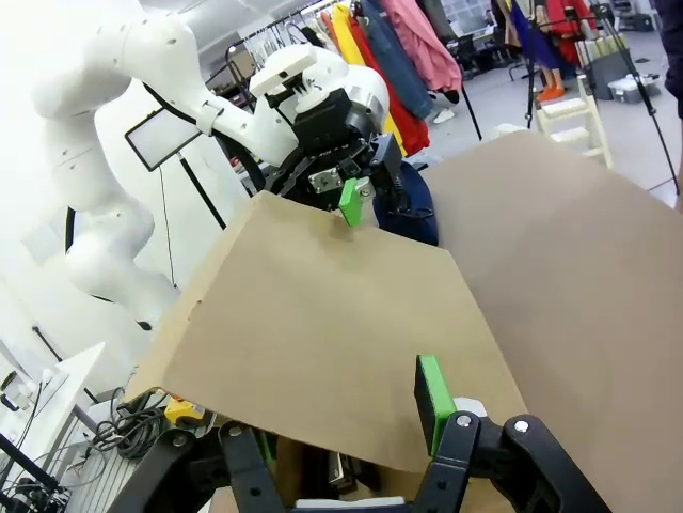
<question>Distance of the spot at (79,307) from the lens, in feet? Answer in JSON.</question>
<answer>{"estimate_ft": 6.5}</answer>
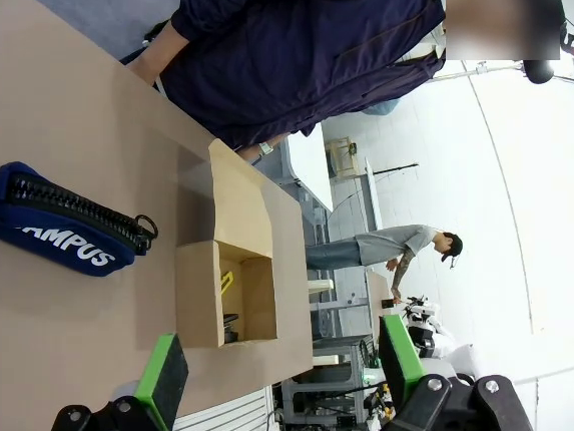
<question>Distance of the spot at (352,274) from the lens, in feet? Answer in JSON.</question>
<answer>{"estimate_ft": 13.4}</answer>
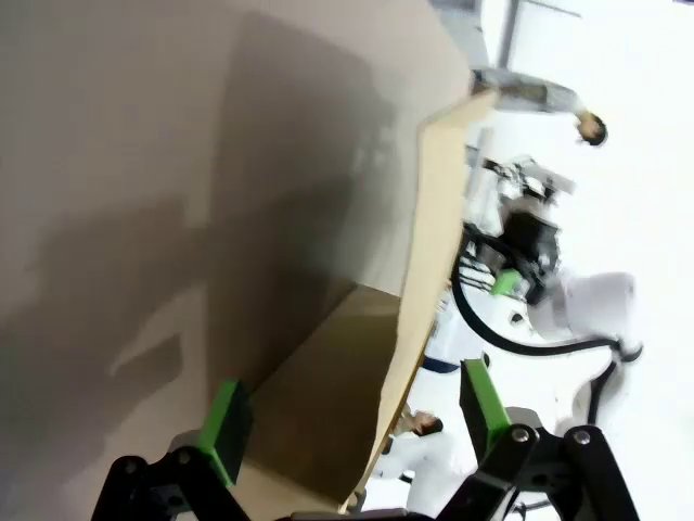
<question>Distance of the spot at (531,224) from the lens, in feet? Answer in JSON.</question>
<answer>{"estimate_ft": 1.4}</answer>
